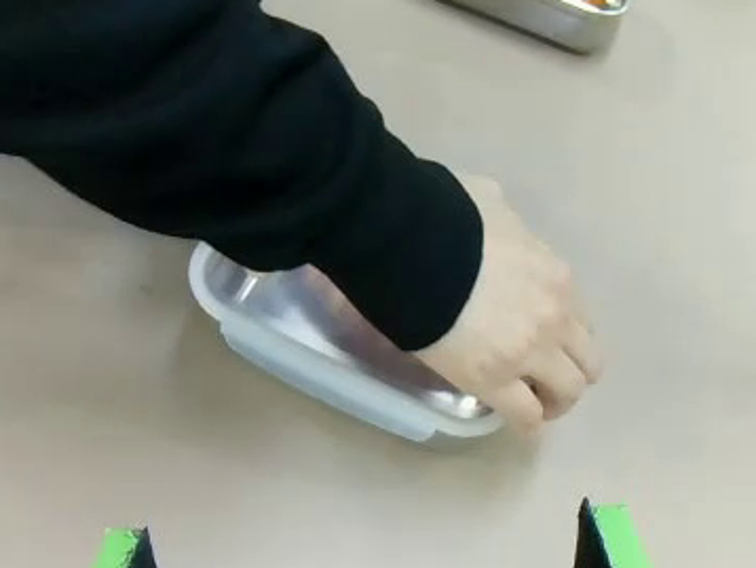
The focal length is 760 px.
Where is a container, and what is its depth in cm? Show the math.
Position in the image: (292, 341)
Endpoints: (192, 258), (472, 436)
Span in pixels = √((472 − 192)² + (436 − 258)²) = 332 px
True span ≈ 18.5 cm
Depth = focal length × true span / span in pixels = 760 × 18.5 / 332 = 42.3 cm
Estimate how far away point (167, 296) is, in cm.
46.0
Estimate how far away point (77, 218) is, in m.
0.478
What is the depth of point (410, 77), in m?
0.580
